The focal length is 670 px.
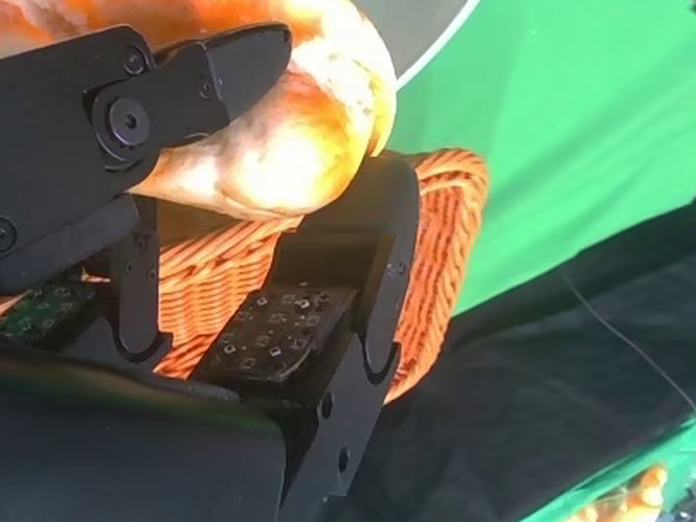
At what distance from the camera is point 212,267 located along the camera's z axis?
0.827ft

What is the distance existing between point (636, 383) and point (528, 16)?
0.752 meters

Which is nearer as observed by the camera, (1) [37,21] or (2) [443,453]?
(1) [37,21]

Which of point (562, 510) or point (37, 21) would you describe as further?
point (562, 510)

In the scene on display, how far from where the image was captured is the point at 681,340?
1.028 metres

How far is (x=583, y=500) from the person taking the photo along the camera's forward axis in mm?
927

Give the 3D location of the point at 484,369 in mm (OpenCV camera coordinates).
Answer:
(196, 156, 981)

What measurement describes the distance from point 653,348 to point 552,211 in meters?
0.587

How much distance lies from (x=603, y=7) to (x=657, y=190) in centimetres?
26.4

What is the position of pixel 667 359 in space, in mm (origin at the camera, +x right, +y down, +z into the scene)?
(465, 143, 1006)

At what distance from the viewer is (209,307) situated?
386 mm

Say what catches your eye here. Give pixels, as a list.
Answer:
- roll (171, 35)

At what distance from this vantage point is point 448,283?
0.357 metres

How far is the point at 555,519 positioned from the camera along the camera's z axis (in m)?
0.921

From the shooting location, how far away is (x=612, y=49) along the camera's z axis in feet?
1.425

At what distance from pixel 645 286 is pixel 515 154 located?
28.21 inches

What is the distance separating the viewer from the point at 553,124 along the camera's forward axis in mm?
457

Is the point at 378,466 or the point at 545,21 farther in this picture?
the point at 378,466
